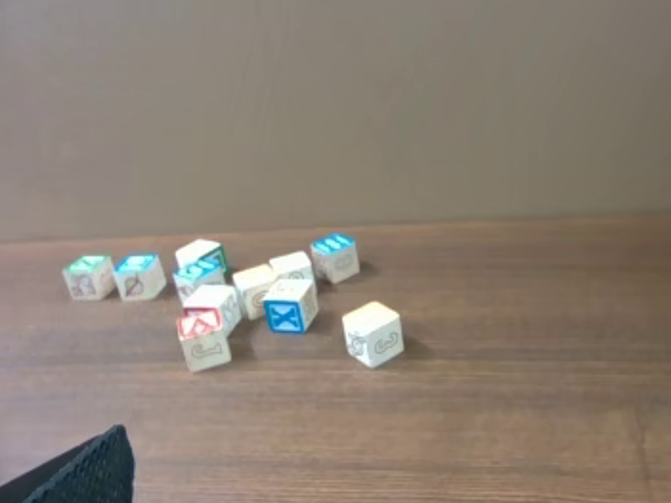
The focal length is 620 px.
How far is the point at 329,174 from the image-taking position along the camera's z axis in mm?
643

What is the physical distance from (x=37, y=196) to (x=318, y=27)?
1.232ft

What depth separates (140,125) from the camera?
2.191 feet

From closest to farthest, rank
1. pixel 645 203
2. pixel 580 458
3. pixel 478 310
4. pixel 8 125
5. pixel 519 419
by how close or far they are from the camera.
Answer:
pixel 580 458, pixel 519 419, pixel 478 310, pixel 645 203, pixel 8 125

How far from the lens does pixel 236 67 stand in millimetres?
616

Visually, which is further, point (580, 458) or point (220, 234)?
point (220, 234)

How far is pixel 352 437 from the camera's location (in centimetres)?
37.1

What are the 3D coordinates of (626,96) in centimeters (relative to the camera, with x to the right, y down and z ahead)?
(26.8, -14.3, 53.6)

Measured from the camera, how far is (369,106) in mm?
601

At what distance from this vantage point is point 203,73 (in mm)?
627

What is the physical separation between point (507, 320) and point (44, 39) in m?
0.525

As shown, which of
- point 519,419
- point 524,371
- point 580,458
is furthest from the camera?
point 524,371

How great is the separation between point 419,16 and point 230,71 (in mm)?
192

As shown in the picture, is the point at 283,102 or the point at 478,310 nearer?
the point at 478,310

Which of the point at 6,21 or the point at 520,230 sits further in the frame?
the point at 6,21

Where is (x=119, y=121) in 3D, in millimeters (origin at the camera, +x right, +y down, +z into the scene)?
(-217, -133, 672)

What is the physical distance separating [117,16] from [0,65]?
143 mm

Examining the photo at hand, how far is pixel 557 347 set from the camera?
0.411 meters

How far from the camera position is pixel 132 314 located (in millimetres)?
557

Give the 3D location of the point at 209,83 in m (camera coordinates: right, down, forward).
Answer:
(-0.120, -0.165, 0.630)

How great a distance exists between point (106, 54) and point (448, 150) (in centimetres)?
34.8

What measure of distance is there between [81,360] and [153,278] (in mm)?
102

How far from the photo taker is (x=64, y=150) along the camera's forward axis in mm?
702
